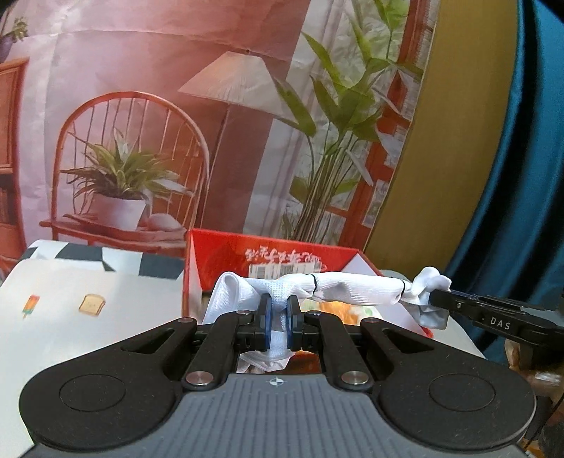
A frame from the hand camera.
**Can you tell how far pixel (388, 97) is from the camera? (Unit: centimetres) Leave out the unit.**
59.9

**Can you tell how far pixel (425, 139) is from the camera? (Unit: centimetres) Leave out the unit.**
65.0

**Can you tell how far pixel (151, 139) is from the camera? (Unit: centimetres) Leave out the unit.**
51.7

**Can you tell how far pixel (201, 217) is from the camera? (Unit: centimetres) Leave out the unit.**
64.5

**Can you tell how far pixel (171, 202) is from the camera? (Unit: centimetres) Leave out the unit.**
60.3

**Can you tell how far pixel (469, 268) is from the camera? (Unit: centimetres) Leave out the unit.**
64.9

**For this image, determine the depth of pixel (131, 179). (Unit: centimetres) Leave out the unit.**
54.6

